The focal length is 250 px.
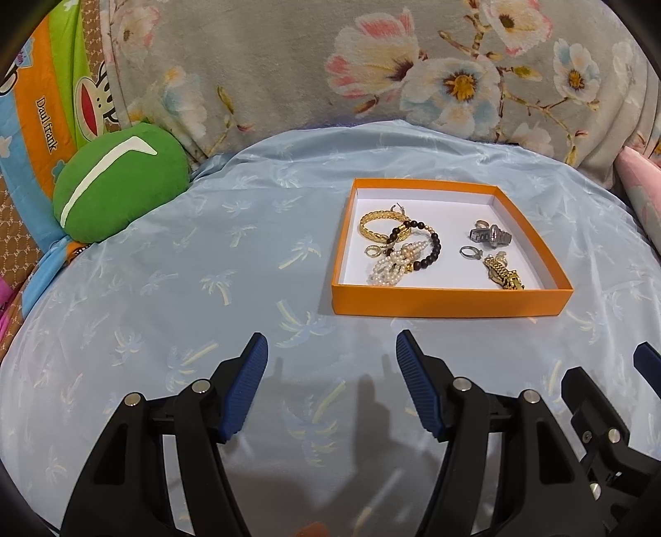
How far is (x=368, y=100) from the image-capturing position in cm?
41.2

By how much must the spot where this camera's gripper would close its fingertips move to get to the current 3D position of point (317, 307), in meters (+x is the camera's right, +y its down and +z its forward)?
(-0.010, -0.004, 0.069)

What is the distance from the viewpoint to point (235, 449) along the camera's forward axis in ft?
0.367

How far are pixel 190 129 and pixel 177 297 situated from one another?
1.491ft

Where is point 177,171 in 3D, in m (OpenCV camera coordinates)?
(-0.334, -0.211, 0.452)

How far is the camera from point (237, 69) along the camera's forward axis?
0.361 meters

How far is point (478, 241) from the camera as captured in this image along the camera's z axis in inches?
9.59

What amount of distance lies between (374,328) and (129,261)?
341 millimetres

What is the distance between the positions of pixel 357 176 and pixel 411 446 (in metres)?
0.372

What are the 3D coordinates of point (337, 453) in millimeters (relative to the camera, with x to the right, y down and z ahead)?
(4, 100, 110)

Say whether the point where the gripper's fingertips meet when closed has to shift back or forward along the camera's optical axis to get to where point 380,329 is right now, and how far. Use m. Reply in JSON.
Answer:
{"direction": "forward", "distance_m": 0.046}

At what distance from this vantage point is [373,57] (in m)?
0.336

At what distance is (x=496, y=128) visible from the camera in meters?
0.401

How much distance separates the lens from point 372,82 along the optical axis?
379 millimetres

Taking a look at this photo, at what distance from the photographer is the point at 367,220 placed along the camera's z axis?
0.945 feet

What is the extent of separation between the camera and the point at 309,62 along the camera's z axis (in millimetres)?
356

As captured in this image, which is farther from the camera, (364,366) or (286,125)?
(286,125)

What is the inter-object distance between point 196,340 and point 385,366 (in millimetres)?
144

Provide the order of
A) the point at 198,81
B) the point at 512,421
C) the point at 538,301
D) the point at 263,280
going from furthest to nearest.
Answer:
the point at 198,81
the point at 263,280
the point at 538,301
the point at 512,421

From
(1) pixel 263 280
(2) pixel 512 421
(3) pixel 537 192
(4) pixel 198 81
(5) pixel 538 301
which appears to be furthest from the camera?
(4) pixel 198 81

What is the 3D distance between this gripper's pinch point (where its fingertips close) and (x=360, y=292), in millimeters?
49

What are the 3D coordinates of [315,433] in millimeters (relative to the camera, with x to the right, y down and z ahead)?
(-8, 93, 121)

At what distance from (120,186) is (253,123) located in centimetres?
31.2

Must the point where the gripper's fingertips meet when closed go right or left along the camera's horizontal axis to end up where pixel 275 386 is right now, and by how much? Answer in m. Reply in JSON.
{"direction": "left", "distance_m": 0.034}

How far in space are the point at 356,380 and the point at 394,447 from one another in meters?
0.050

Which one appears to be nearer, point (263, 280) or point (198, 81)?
point (263, 280)

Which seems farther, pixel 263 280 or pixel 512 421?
pixel 263 280
